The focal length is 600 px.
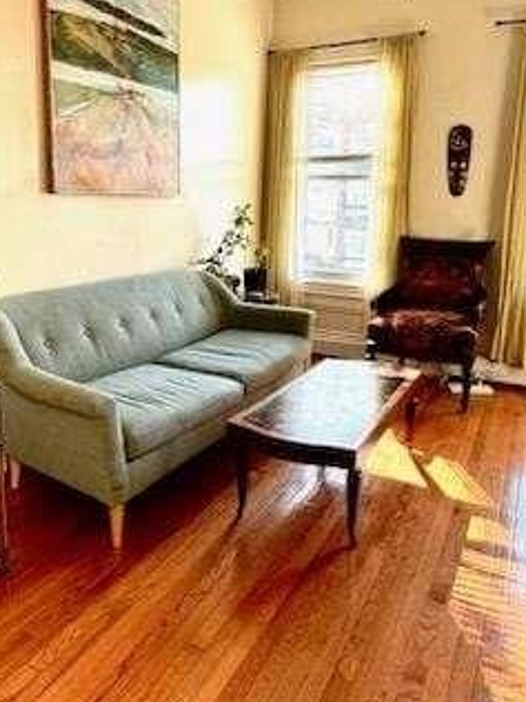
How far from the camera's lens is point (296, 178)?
4.74m

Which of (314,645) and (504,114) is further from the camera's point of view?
(504,114)

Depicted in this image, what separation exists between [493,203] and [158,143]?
2396 mm

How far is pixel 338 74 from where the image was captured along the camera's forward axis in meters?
4.52

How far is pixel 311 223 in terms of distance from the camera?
4853mm

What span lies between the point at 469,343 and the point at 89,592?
104 inches

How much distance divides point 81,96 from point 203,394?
162 centimetres

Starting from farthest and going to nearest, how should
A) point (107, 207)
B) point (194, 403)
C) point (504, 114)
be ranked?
point (504, 114) → point (107, 207) → point (194, 403)

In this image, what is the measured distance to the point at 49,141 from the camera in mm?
2767

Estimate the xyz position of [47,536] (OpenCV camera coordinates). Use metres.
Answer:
(-0.84, 0.71, 2.35)

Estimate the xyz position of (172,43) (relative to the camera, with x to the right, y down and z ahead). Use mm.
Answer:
(-554, -1871, 3448)

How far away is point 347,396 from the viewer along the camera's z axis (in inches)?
107

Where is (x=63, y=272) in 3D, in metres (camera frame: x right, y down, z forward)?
(-1.04, -0.42, 3.02)

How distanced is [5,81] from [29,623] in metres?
2.19

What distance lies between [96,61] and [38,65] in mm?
358

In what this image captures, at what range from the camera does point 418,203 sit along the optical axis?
4.45 metres

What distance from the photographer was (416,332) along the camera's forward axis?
384cm

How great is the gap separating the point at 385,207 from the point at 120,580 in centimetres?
331

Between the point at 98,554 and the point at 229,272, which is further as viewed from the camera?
the point at 229,272

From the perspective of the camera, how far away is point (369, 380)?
296 centimetres

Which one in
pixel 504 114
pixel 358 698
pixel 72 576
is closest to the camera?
pixel 358 698

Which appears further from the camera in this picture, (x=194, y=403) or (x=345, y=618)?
(x=194, y=403)

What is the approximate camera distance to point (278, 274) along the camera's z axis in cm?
500
